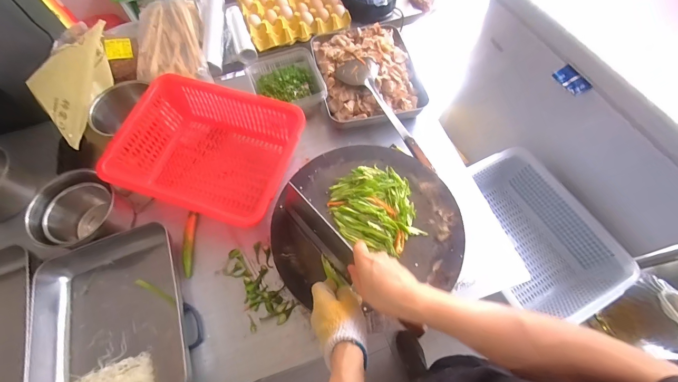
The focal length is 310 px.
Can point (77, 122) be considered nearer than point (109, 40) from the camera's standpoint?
Yes

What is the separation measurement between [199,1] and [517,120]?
113.6 centimetres

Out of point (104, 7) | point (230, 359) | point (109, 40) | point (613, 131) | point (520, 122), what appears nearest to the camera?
point (230, 359)

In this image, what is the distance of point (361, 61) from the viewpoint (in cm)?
72.2

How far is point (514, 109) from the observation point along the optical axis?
109.5 centimetres

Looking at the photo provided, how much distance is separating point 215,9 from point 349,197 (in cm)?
79.1

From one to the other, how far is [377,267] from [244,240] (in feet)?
1.016

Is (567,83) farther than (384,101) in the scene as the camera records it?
Yes

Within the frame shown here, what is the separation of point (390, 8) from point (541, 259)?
924mm

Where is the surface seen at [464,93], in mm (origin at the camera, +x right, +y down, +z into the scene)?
(551, -428, 1358)

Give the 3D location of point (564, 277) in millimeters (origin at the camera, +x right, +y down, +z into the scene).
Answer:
(677, 260, 924)

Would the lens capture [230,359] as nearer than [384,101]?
Yes

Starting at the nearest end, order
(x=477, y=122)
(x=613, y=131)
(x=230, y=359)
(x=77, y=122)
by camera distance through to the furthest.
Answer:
(x=230, y=359) < (x=77, y=122) < (x=613, y=131) < (x=477, y=122)

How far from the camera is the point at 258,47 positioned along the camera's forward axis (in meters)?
0.893

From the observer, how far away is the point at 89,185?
1.962 feet

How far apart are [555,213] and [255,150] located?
853mm

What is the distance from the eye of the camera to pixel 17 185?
25.34 inches

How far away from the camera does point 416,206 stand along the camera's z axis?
575 millimetres

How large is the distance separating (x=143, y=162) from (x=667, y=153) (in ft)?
3.732

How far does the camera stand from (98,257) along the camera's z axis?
1.939ft

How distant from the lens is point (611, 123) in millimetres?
730

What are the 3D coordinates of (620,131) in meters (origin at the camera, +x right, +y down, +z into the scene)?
(0.658, -0.139, 0.721)

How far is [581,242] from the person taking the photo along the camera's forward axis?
857 mm
